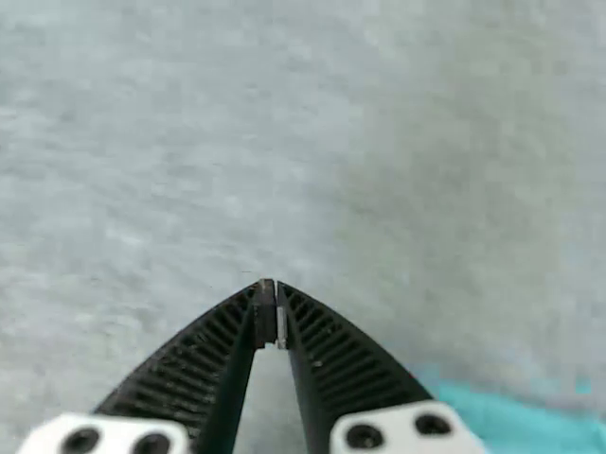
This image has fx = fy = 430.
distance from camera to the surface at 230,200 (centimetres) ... 19.2
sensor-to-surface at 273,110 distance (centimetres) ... 19.3
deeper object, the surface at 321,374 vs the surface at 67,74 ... surface at 67,74
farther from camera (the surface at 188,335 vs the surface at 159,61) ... surface at 159,61
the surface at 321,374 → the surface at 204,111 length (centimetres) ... 13.4
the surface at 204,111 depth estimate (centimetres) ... 18.7
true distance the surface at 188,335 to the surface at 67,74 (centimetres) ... 13.2
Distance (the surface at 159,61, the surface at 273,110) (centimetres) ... 5.1
